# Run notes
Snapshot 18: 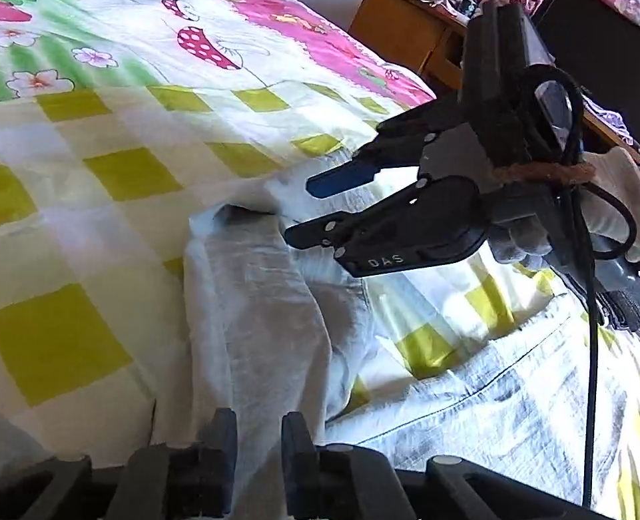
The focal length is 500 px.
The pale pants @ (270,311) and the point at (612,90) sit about 167.0 cm from each other.
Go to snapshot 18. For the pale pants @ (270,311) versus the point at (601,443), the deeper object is the point at (601,443).
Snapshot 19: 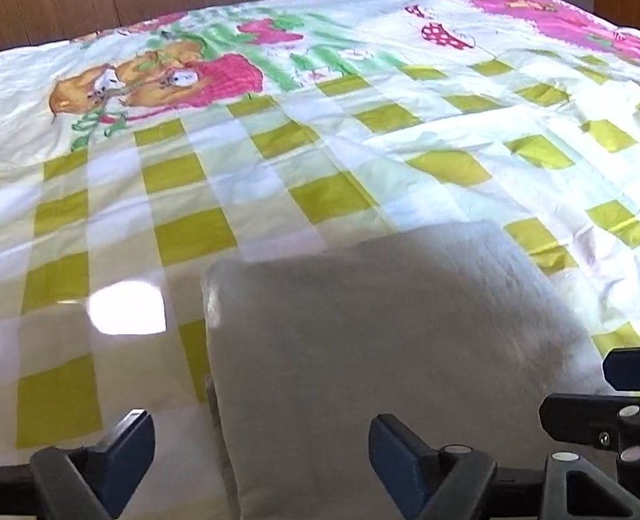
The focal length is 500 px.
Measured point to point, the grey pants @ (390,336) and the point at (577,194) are 26.5 cm apart.
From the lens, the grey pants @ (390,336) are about 24.6 cm away.
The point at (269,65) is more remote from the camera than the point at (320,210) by 27.5 cm.
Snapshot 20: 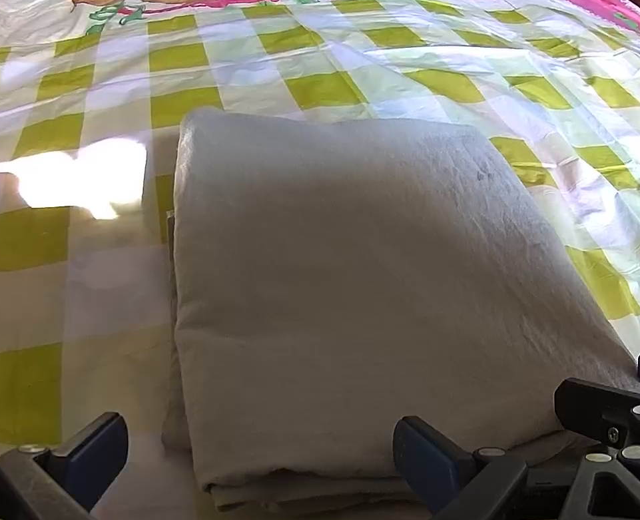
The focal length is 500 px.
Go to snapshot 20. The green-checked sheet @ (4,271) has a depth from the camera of 24.8 cm.
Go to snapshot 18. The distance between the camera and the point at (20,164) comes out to 28.6 cm.
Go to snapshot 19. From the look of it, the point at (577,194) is 39.8 cm from the camera.
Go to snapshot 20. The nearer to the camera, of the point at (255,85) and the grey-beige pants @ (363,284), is the grey-beige pants @ (363,284).
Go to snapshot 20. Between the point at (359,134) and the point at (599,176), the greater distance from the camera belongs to the point at (599,176).
